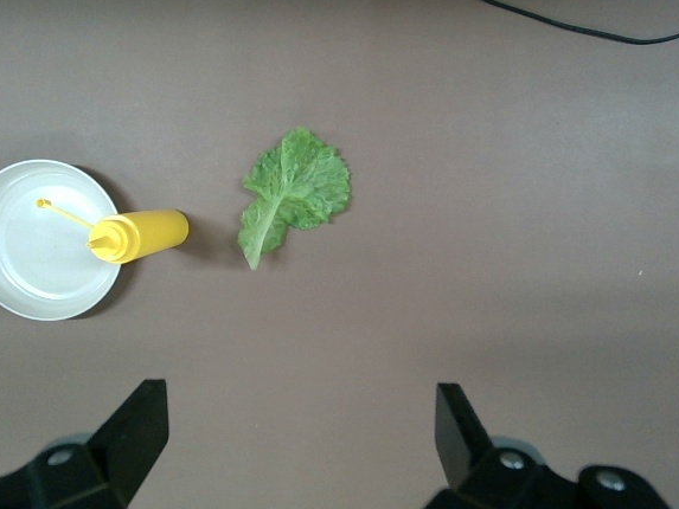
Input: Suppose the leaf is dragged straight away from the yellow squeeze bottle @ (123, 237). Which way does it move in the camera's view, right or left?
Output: right
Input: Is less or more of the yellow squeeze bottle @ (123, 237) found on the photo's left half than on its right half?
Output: more
